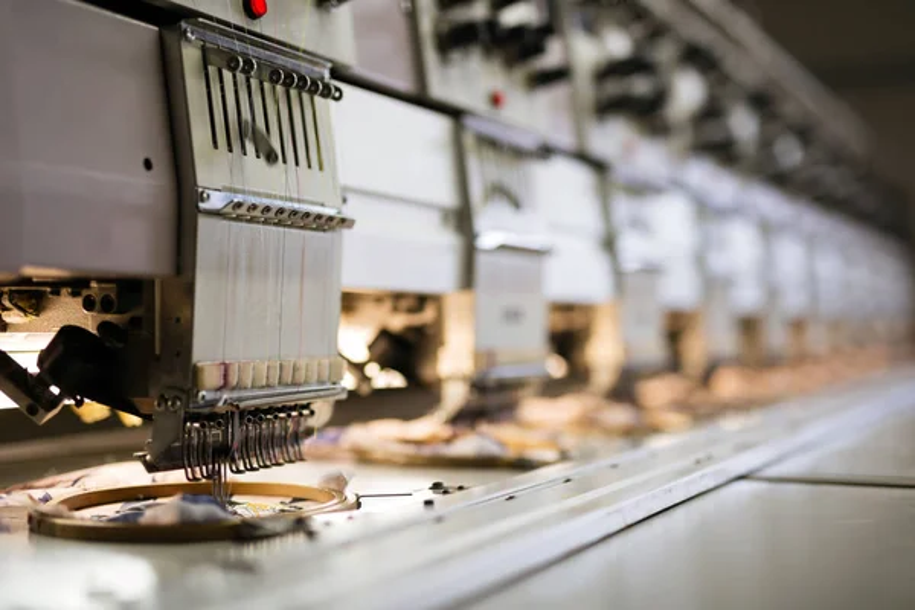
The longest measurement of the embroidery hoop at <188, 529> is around 7.7 inches.
